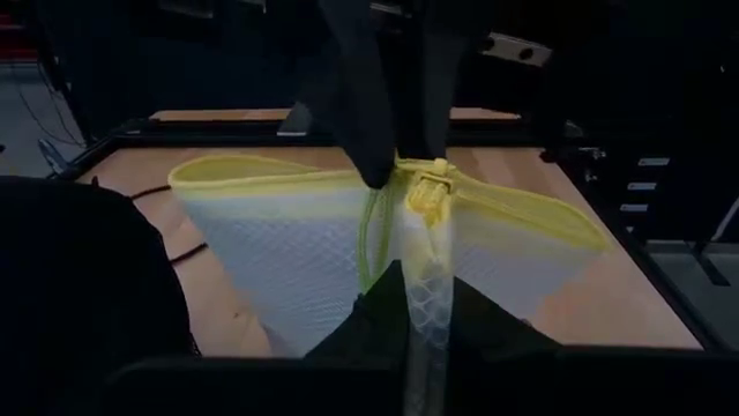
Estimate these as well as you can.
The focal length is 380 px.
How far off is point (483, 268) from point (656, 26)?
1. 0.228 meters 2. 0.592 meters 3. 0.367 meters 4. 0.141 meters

2. 0.592 meters

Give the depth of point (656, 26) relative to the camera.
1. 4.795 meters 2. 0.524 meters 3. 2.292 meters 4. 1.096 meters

2. 0.524 meters

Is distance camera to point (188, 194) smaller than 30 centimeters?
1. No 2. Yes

2. Yes

